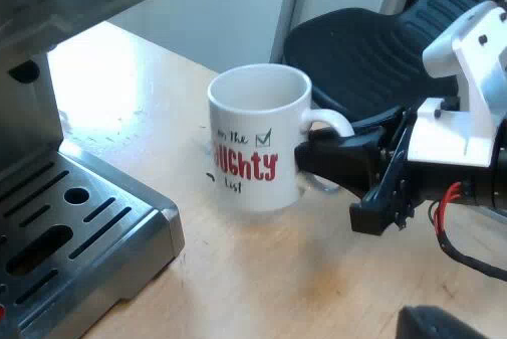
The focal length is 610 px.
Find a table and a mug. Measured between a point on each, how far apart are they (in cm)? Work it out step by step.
Table: at (266, 318), depth ≈ 46.9 cm
Mug: at (257, 137), depth ≈ 44.7 cm
Gap in the image plane ≈ 13.7 cm
Depth gap = 46.9 - 44.7 = 2.2 cm
Total distance = √(gap in the image plane² + depth gap²) = √(13.7² + 2.2²) = 13.9 cm
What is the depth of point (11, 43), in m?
0.265
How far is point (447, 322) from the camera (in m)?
0.107
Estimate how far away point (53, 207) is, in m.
0.451
